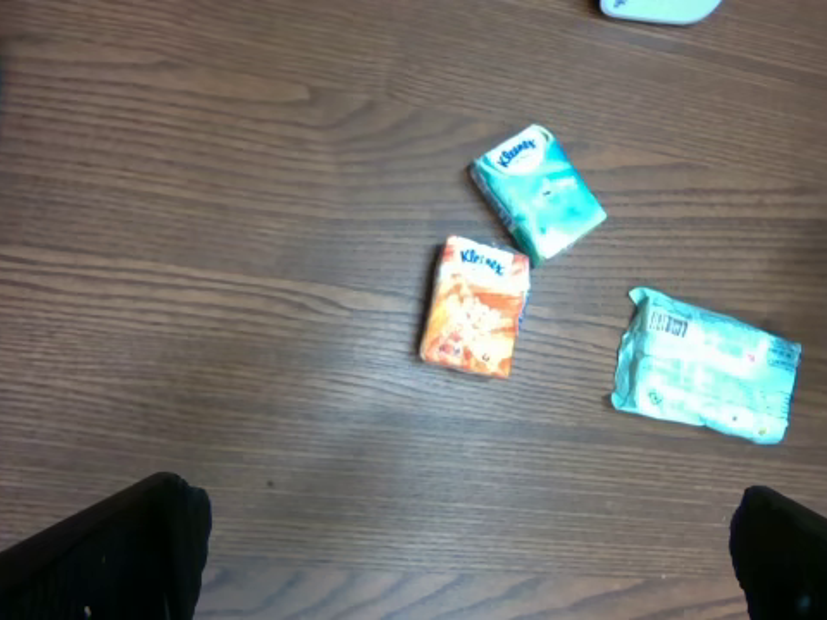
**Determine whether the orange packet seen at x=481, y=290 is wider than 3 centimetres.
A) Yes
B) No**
A)

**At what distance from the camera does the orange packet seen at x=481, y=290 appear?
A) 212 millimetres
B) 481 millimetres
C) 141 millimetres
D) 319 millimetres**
D)

